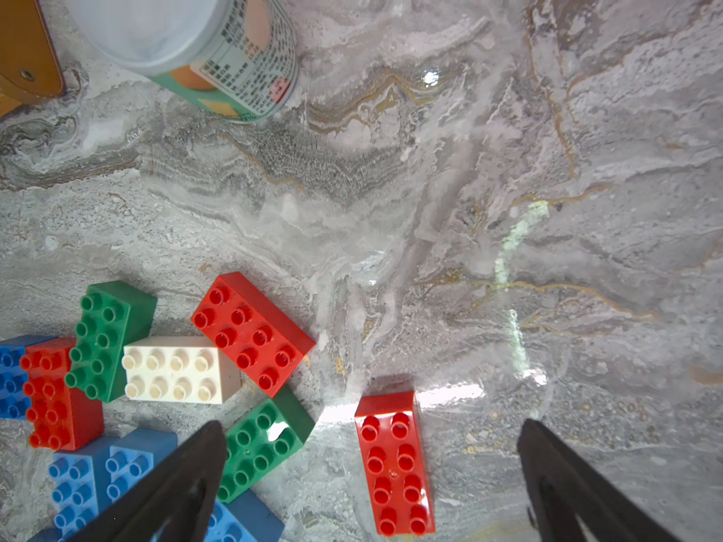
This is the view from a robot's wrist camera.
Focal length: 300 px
Input: what depth is the spot at [636, 332] at
I need it in cm. A rough figure will do.
Output: 15
Input: I need to know which is nearer the camera, the spot at [85, 41] or the spot at [253, 96].
Output: spot at [253, 96]
Input: What's the length of the vector from the spot at [650, 343] to the spot at [509, 464]? I need it in cm. A rough figure will do.
Output: 9
Input: Which lies at a shorter distance from the camera: the spot at [650, 343] or the spot at [334, 463]?
Output: spot at [650, 343]
Input: please estimate depth for the spot at [685, 329]
I need it in cm. A rough figure will do.
Output: 14
